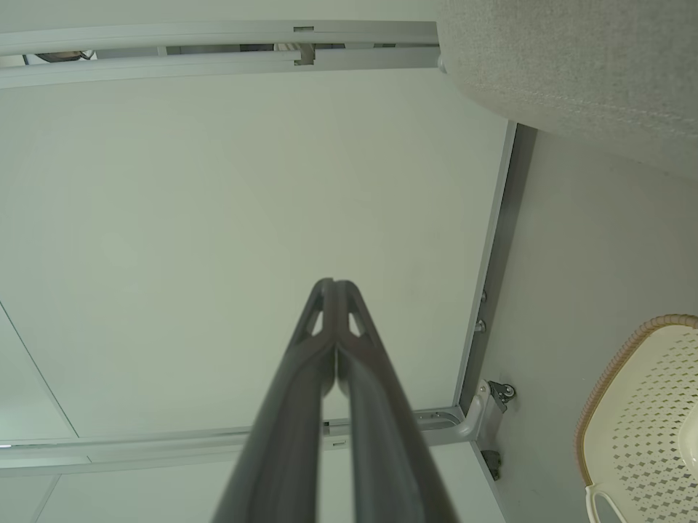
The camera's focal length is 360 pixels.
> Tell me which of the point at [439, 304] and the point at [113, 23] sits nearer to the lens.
the point at [113, 23]
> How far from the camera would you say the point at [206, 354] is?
0.914 m
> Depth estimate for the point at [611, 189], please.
0.595 m
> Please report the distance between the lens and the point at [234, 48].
0.618 m
